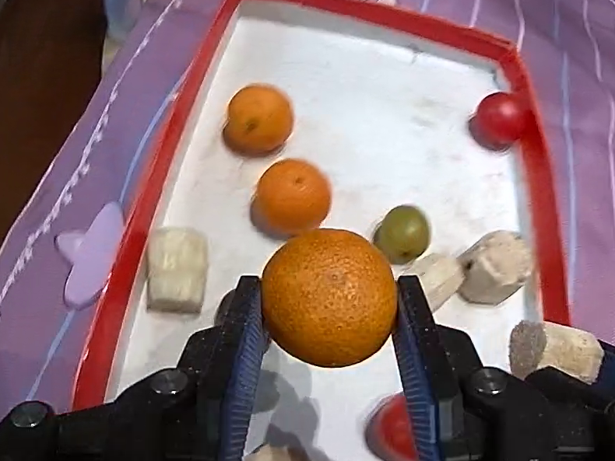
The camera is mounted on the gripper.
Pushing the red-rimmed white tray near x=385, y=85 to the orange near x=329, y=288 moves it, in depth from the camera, closer
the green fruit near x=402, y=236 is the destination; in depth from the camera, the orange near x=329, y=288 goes farther
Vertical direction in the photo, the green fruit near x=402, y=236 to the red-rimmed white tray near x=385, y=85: up.
